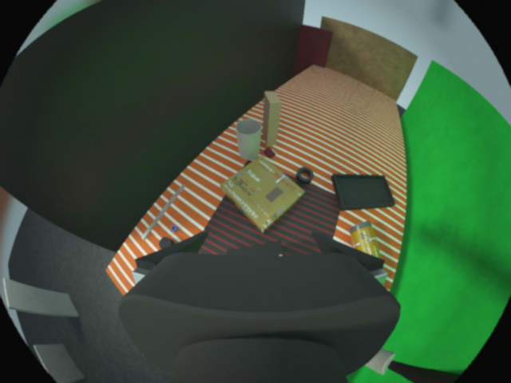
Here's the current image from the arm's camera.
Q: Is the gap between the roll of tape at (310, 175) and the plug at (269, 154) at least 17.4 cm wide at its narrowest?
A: No
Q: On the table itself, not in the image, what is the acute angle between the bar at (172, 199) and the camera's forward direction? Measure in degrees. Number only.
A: 29
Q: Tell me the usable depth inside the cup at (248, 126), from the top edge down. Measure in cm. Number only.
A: 10.5
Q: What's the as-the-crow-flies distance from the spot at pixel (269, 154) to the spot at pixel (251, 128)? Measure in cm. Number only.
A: 10.0
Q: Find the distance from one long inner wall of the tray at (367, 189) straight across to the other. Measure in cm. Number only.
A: 10.3
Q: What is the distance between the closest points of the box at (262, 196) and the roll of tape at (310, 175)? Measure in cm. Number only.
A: 2.6
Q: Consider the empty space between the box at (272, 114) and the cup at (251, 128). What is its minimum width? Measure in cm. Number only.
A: 3.0
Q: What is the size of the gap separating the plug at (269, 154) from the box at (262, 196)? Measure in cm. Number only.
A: 2.5
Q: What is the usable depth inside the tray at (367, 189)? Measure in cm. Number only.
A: 1.5
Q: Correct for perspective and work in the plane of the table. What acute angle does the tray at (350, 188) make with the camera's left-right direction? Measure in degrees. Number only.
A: 1
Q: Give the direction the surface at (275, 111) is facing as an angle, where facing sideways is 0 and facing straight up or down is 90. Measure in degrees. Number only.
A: 0
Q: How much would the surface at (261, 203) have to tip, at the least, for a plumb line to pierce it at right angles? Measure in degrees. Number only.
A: 0
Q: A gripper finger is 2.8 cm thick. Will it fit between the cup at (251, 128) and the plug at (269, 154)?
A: No
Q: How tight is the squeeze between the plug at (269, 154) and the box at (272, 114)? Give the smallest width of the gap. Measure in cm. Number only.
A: 1.4
